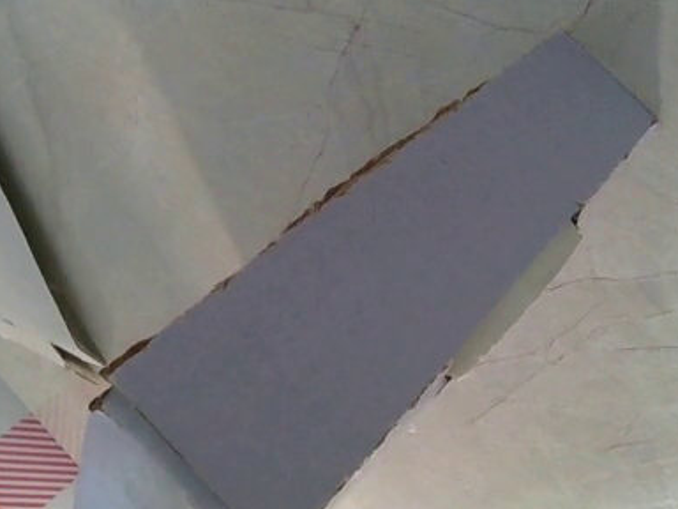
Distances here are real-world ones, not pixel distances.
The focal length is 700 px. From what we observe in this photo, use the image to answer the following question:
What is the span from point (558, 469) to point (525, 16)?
0.153 metres

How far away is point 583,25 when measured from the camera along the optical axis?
15.8 centimetres

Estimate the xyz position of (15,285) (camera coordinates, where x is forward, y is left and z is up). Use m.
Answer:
(0.434, 0.207, -0.020)

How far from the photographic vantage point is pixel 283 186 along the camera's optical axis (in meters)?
0.251

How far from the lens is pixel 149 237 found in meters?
0.333

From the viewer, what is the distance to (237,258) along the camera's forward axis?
0.295m

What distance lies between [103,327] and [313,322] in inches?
14.51

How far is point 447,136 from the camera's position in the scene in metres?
0.126

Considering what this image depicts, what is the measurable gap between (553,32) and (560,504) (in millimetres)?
168

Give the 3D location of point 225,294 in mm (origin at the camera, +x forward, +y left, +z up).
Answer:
(94, 16, -5)

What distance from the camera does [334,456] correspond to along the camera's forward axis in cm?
8.8

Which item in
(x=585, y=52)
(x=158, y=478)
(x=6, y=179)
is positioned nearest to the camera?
(x=158, y=478)

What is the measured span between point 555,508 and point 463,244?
177mm

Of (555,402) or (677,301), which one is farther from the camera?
(555,402)

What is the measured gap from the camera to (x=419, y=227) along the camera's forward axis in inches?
4.45

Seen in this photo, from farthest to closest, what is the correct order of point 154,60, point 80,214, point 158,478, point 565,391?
1. point 80,214
2. point 154,60
3. point 565,391
4. point 158,478

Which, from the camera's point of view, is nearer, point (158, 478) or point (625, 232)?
point (158, 478)

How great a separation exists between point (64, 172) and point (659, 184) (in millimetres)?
285

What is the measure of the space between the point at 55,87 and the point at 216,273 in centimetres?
11.0

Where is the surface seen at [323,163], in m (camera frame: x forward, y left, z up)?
(0.231, 0.005, 0.030)

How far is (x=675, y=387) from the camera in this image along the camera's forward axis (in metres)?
0.193

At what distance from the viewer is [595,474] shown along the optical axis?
9.05 inches

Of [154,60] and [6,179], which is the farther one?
[6,179]
